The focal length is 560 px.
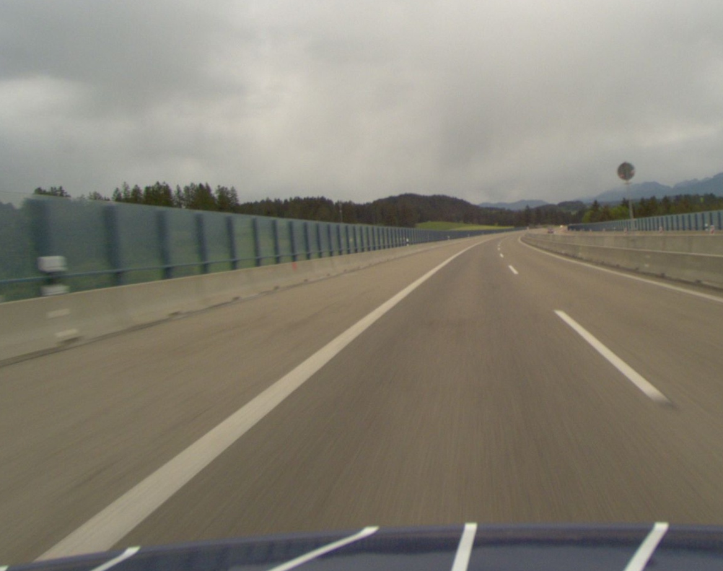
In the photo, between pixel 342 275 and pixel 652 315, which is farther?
pixel 342 275

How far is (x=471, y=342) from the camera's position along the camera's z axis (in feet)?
28.6

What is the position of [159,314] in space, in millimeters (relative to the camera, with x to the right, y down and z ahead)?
(-3873, 546, 12442)

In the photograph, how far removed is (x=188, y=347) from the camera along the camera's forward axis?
1002cm

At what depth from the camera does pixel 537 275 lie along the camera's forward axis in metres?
21.1

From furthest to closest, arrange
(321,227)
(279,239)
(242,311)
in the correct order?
(321,227), (279,239), (242,311)

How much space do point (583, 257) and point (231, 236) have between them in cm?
2076

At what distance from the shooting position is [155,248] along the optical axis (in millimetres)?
15294

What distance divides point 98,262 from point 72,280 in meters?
0.87

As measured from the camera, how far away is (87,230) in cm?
1298

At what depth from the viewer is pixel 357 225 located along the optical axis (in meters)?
37.1

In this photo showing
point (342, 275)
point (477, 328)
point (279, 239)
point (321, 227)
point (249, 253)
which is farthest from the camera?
point (321, 227)

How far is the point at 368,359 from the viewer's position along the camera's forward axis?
26.1 ft

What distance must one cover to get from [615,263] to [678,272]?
7.96m

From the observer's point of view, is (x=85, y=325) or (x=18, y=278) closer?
(x=85, y=325)

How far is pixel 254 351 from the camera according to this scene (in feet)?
30.0

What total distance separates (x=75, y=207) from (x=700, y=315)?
12.5 metres

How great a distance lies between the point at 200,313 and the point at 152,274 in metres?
1.81

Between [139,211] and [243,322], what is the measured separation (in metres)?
4.26

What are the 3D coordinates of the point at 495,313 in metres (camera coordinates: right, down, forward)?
(2.82, 0.59, 11.37)

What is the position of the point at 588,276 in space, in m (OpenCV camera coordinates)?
(8.57, -0.30, 20.02)

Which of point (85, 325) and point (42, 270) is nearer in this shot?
point (85, 325)

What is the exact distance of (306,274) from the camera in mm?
21976
